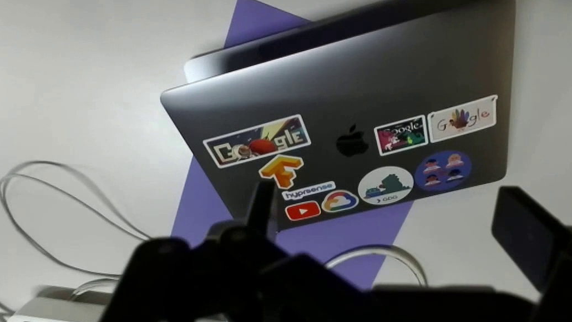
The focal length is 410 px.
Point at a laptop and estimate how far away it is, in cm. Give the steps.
Pixel: (362, 120)
Edge pixels: (204, 171), (510, 84)
Size in pixels = sqrt((510 - 204)**2 + (171 - 84)**2) = 318 px
Actual size ~ 30.0 cm
Depth = focal length * actual size / size in pixels = 410 * 30.0 / 318 = 38.7 cm
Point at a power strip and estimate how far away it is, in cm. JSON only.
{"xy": [66, 318], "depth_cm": 50.4}
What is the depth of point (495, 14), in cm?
32.6
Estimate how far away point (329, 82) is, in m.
0.356
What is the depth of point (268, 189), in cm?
15.2
